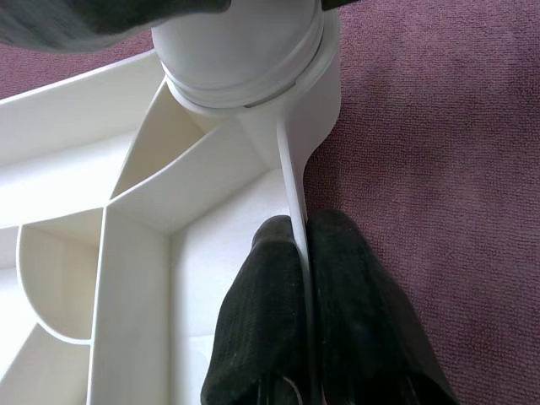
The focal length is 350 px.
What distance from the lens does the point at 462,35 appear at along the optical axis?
14.7cm

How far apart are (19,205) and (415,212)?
208 mm

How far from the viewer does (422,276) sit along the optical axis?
11.3cm

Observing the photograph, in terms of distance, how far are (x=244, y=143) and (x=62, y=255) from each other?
0.300 feet

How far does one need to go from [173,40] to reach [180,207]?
70mm

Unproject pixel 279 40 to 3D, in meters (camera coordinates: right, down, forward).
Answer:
(0.001, -0.037, 0.079)

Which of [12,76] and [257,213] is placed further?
[12,76]

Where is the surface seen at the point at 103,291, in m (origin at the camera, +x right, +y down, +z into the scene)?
(-0.057, 0.030, 0.112)

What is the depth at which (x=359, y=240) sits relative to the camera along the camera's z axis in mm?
71

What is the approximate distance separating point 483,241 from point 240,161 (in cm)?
8.6

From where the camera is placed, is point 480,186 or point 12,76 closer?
point 480,186

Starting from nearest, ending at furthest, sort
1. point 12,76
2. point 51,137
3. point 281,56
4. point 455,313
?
point 281,56
point 455,313
point 51,137
point 12,76

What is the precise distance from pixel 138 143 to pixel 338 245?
0.095 m

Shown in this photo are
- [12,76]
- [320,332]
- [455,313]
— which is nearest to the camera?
[320,332]

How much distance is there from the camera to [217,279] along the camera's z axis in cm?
13.0

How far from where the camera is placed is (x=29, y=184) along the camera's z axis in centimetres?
19.7

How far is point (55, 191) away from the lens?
189mm

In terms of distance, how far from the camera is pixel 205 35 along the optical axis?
76 millimetres

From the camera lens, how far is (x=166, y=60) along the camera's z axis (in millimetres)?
86

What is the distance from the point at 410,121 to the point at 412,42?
0.042 meters

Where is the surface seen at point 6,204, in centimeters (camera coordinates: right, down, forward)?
(-15.6, 0.3, 19.7)

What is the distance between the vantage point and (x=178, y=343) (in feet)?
0.411

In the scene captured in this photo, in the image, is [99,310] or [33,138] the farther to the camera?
[33,138]
